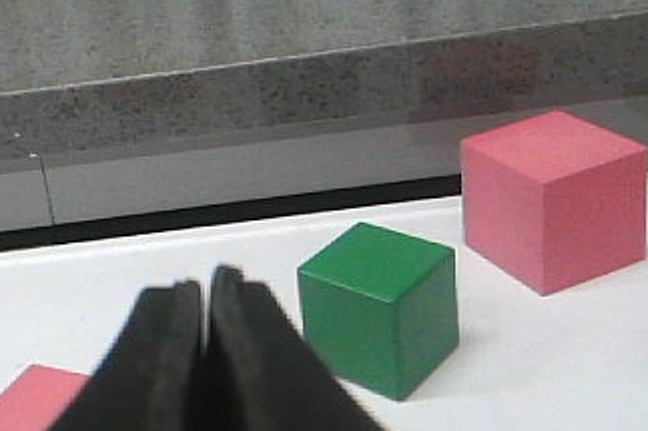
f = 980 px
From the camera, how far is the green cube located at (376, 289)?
Approximately 39.8 cm

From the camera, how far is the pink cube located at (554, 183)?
Approximately 44.2 cm

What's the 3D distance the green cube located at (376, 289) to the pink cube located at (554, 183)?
Approximately 10.6 cm

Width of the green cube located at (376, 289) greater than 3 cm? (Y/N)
Y

